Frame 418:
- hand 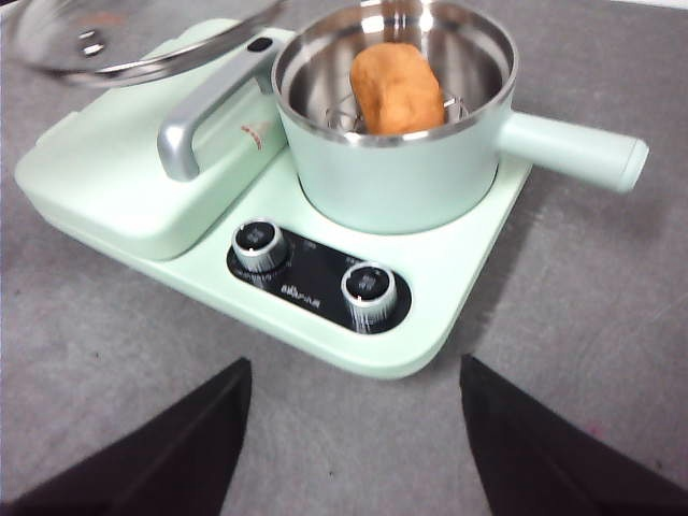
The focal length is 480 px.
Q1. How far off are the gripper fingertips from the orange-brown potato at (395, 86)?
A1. 229 mm

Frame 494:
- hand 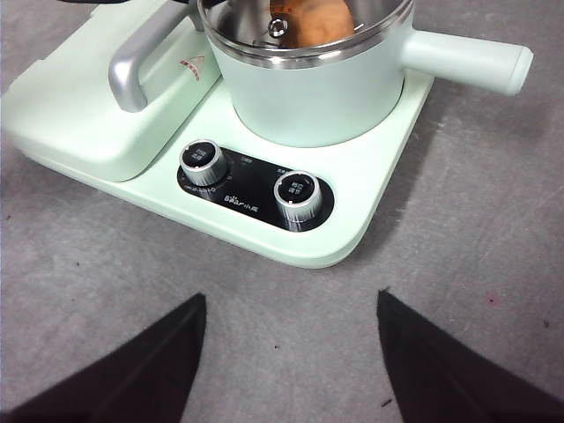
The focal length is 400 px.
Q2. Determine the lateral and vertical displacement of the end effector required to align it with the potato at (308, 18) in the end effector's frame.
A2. 14 mm right, 97 mm up

